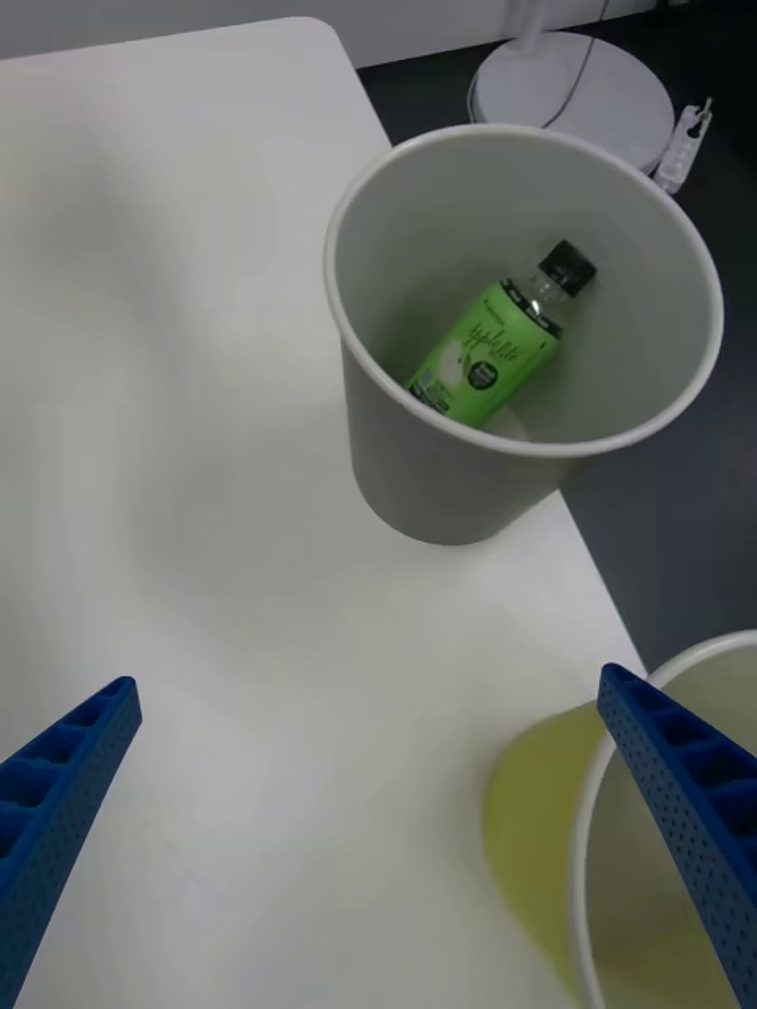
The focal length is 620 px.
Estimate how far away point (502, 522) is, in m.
0.45
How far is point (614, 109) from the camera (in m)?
1.75
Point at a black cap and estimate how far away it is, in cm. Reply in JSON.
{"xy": [563, 264], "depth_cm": 39.0}
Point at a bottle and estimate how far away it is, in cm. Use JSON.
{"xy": [505, 335], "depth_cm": 38.5}
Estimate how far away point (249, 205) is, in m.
0.62
